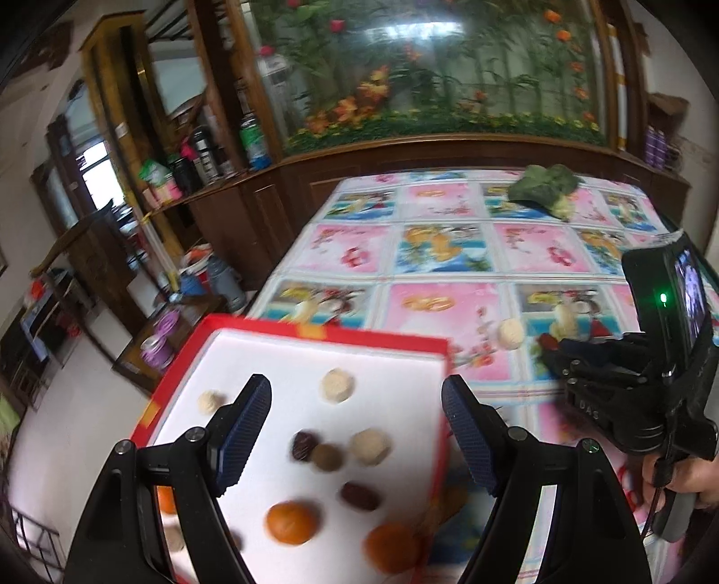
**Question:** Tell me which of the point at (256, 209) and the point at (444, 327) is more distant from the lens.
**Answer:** the point at (256, 209)

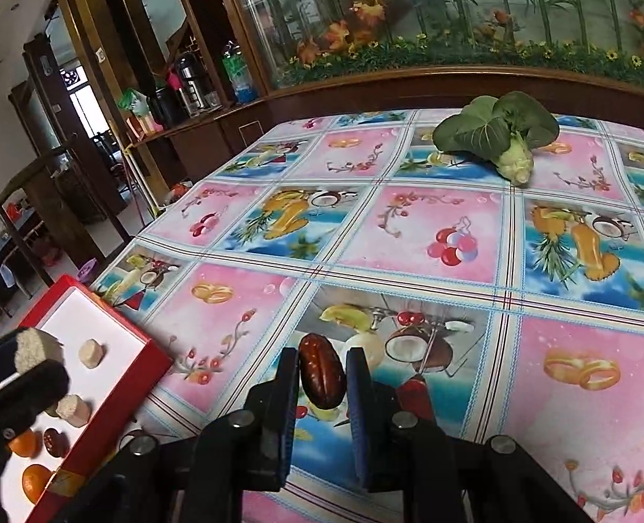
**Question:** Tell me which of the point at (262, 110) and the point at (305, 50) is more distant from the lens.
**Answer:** the point at (262, 110)

